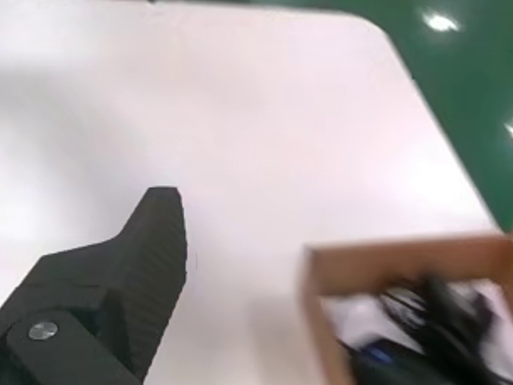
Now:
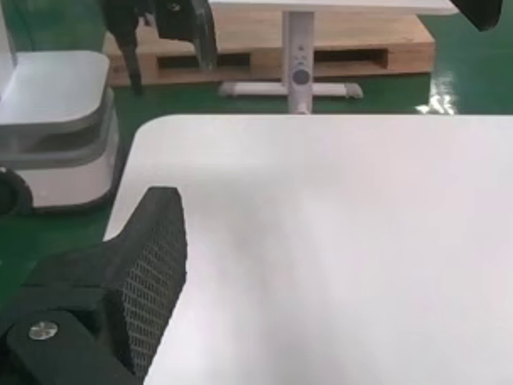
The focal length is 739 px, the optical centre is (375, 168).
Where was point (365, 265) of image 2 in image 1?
[114, 148]
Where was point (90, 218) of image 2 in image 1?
out of view
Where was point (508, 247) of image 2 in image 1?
[270, 134]
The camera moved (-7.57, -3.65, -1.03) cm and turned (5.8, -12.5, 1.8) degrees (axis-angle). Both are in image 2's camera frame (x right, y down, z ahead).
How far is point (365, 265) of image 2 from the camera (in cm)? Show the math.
Same point in image 1: (114, 148)
Lens distortion: small
Without the rotation = (114, 148) rotated by (-5.8, 12.5, -1.8) degrees = (285, 228)
Parallax in x = 285 - 365 = -80 px
Pixels from centre = 285 - 375 = -90 px
Depth = (focal length × move right - pixels from centre × move ahead) / parallax = (739 × (-7.57) - (-90) × (-1.03)) / (-80) = (-5594.23 - 92.7) / (-80) = -5686.93 / (-80) = 71.1 cm
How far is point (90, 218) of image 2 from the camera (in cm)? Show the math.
Same point in image 1: out of view, so can't triangulate
Depth ≈ 188.5 cm
